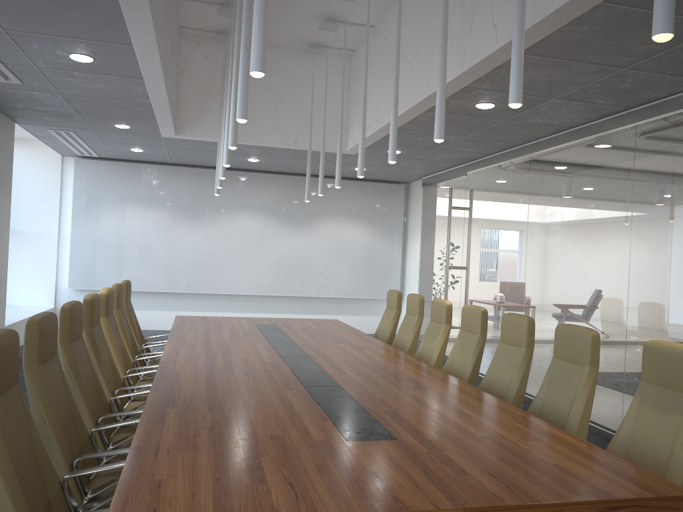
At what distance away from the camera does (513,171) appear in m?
8.52

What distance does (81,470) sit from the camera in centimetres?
294

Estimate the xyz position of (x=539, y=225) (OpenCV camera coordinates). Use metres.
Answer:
(2.61, -0.40, 7.82)

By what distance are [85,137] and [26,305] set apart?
3853 millimetres

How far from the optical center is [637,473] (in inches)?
105

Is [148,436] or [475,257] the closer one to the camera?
[148,436]

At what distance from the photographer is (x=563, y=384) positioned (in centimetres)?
416

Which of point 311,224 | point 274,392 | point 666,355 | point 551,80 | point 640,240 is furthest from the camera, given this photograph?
point 311,224

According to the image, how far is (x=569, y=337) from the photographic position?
13.7 ft

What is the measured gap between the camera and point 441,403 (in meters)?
3.81

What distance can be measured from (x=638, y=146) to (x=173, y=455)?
5.55 m

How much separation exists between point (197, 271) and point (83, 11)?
25.5ft

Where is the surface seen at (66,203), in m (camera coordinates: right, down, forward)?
(-5.27, -1.02, 11.34)

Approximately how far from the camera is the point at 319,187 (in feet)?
25.9

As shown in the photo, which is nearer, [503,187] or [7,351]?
[7,351]

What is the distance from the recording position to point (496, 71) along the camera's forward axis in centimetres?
517

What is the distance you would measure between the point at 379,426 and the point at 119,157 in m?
9.46

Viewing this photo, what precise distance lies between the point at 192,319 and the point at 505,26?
211 inches

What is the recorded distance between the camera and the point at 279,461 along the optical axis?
8.53ft

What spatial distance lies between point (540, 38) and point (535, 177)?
3.83 metres

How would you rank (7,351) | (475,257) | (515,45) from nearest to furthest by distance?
1. (7,351)
2. (515,45)
3. (475,257)

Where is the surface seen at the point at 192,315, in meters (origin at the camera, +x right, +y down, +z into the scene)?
(-3.00, 1.19, 11.91)

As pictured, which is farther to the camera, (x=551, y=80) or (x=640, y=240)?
(x=640, y=240)
